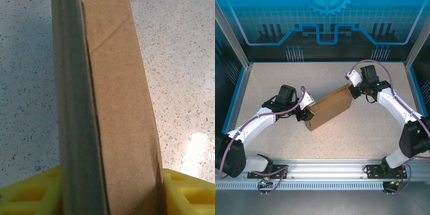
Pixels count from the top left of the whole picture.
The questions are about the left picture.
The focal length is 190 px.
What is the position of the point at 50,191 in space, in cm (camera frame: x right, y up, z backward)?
(-2.0, -3.0, -6.6)

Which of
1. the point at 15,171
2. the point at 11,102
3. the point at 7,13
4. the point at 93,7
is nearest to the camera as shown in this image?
the point at 93,7

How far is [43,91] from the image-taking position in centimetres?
26.9

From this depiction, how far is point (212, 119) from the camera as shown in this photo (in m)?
0.27

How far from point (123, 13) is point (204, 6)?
1.249 feet

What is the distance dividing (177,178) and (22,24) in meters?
0.34

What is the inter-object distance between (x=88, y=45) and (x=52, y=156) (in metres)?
0.20

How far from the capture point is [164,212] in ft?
0.18

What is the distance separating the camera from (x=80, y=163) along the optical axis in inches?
2.46

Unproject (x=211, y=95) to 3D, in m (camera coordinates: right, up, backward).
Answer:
(0.166, 0.019, -0.288)

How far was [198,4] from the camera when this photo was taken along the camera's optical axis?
370 millimetres

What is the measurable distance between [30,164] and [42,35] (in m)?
0.20

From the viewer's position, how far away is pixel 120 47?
7.7 centimetres

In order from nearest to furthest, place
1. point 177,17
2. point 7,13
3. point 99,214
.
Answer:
point 99,214 < point 7,13 < point 177,17

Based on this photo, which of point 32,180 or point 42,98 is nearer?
point 32,180

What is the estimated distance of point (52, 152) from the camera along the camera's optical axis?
0.778ft

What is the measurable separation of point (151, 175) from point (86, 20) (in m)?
0.07

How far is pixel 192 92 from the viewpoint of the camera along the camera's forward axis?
0.29 meters

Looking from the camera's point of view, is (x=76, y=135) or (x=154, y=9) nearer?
(x=76, y=135)

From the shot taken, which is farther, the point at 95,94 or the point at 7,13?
the point at 7,13

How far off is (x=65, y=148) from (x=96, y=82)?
0.088ft

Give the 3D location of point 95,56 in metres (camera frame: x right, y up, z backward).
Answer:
(-0.004, 0.020, -0.071)

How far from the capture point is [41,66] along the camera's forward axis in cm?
28.5
